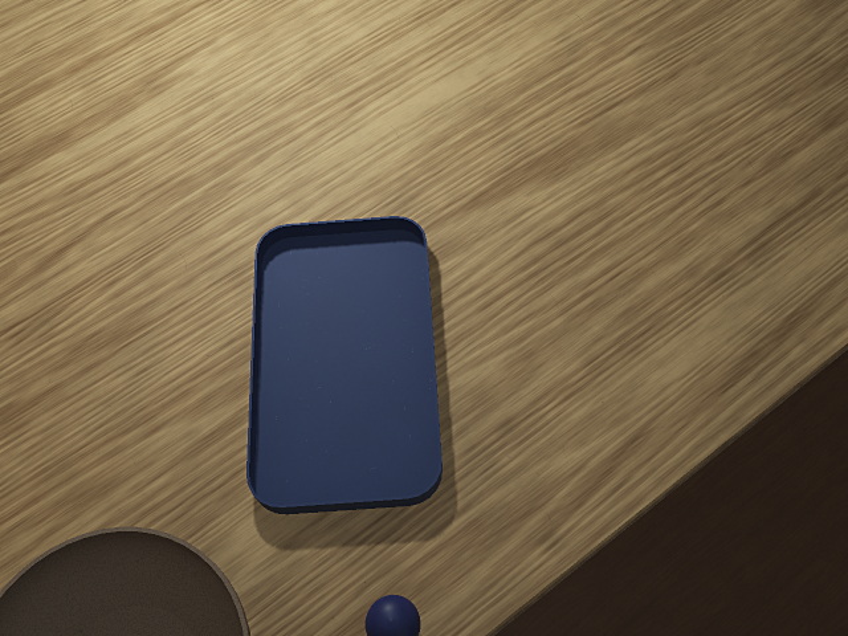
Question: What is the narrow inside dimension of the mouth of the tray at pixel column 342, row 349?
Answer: 16 centimetres

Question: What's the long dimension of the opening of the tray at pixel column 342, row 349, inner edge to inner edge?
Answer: 27 centimetres

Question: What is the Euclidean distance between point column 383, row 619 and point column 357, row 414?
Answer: 19 centimetres

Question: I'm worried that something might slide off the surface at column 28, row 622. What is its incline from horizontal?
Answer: 45°

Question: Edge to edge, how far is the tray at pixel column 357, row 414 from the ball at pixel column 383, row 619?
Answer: 8 centimetres

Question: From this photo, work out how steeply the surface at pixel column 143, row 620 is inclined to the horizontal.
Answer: 0°

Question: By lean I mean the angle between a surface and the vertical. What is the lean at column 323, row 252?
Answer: 90°

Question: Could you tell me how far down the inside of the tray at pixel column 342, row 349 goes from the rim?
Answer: 2 centimetres

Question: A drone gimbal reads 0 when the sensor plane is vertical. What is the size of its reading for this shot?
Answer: 63°

